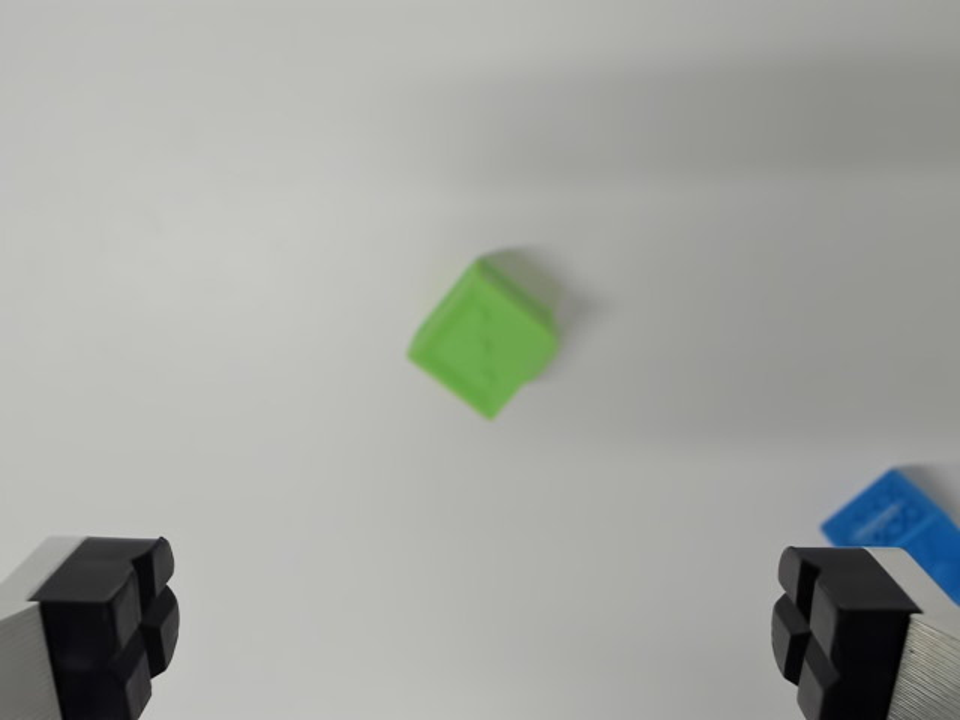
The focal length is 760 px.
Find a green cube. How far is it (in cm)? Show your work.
Pixel: (488, 338)
Edges: (439, 302), (534, 378)
Span in pixels = sqrt((534 - 439)^2 + (378 - 302)^2) = 122 px
Physical span: about 6.0 cm
Distance from the camera = focal length * physical span / span in pixels = 760 * 6.0 / 122 = 37.4 cm
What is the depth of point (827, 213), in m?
0.396
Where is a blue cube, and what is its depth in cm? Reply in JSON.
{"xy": [900, 518], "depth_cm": 40.0}
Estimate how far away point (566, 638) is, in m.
0.469
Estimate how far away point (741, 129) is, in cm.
38.6
